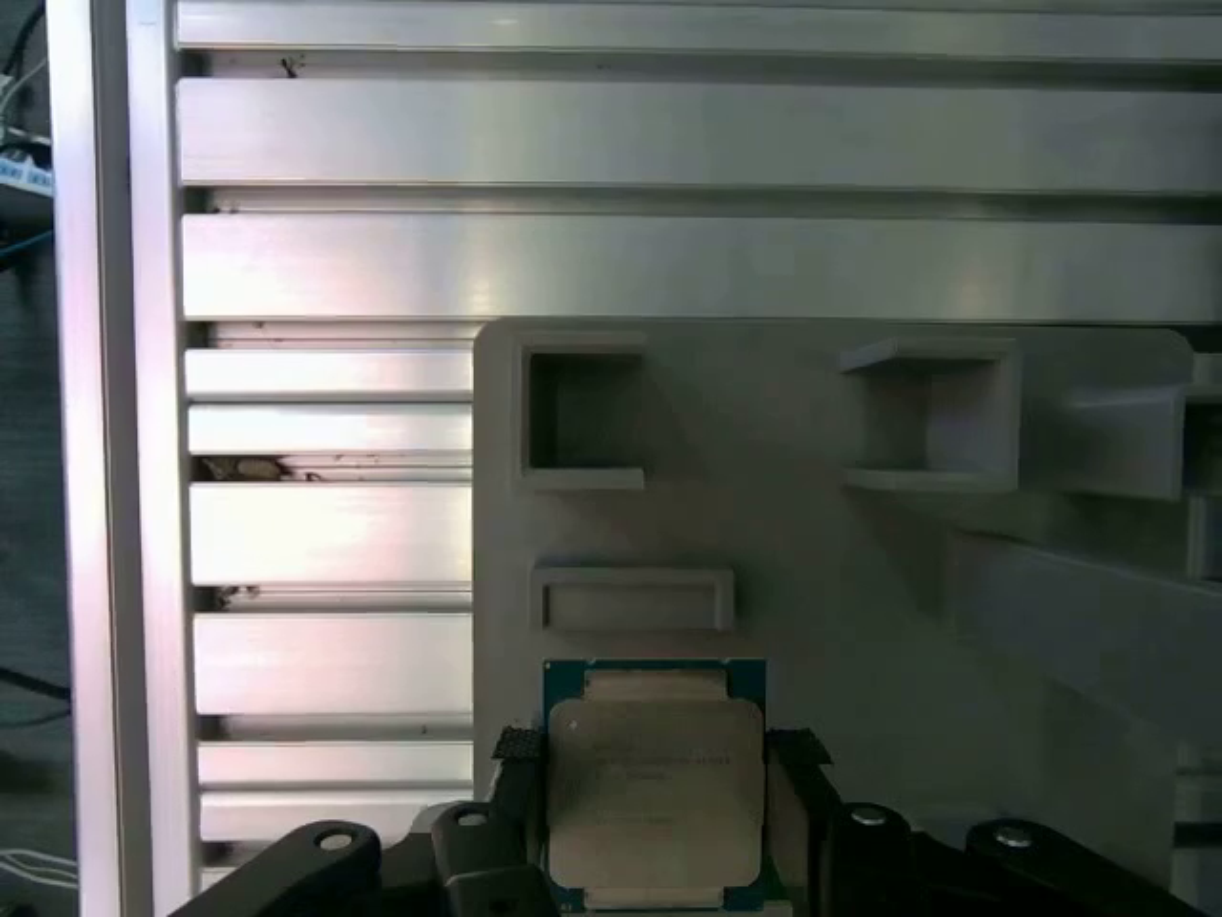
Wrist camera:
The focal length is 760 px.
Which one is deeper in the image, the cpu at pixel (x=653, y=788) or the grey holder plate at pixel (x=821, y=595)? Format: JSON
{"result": "grey holder plate"}
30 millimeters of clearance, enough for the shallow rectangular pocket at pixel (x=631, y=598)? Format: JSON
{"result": true}
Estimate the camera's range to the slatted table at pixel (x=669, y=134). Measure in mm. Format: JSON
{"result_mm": 224}
